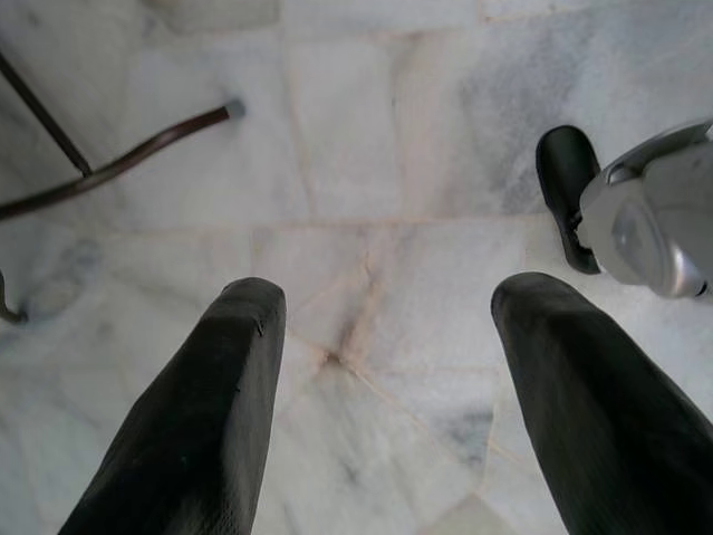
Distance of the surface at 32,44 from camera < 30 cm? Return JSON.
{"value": false}
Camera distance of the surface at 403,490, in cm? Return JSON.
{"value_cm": 73.9}
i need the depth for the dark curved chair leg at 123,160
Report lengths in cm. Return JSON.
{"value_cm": 61.8}
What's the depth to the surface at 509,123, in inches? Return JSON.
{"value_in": 23.1}
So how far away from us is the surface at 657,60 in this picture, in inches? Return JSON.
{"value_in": 20.9}
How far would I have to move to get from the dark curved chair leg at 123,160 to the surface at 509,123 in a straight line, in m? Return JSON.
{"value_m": 0.521}
